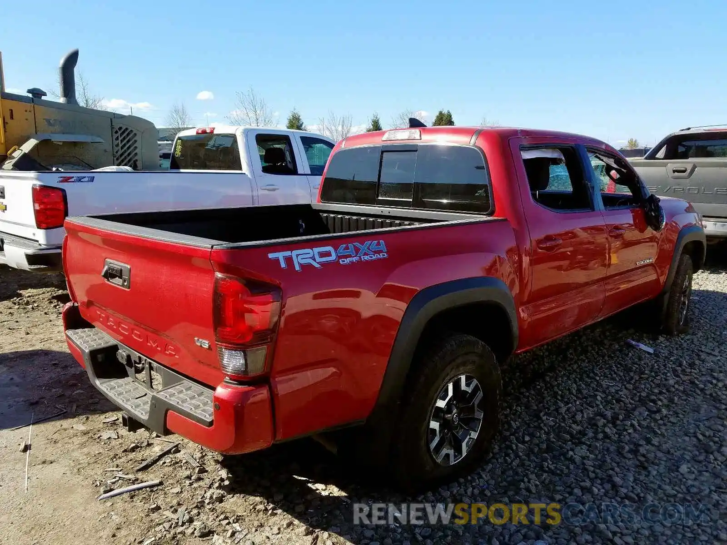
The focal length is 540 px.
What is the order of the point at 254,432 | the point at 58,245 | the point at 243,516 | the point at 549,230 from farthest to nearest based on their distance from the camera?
1. the point at 58,245
2. the point at 549,230
3. the point at 243,516
4. the point at 254,432

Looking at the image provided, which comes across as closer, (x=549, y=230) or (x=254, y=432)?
(x=254, y=432)

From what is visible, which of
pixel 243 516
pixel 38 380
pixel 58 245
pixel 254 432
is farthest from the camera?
pixel 58 245

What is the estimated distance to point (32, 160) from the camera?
729cm

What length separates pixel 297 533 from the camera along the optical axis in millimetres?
2512

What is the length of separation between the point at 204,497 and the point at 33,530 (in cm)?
77

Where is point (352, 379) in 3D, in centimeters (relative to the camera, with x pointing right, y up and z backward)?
(-5, -47, -233)

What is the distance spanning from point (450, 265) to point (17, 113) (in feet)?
24.1

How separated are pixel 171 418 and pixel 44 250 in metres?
3.31

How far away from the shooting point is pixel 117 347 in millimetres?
2842

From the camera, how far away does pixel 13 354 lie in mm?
4637

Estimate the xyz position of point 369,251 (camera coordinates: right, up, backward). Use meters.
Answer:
(0.03, 0.09, -2.38)

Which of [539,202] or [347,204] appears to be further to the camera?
[347,204]

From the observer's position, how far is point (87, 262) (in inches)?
115

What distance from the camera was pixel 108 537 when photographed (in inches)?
97.3

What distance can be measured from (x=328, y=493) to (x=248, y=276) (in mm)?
1424

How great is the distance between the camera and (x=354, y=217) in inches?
160

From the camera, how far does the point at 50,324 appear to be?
5508mm

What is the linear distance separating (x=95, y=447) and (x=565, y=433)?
2.92 m

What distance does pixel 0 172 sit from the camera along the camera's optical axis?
17.7 ft

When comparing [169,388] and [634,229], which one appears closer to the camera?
[169,388]

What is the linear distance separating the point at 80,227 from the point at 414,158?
83.8 inches

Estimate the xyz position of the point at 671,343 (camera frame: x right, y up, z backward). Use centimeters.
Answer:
(294, -68, -513)
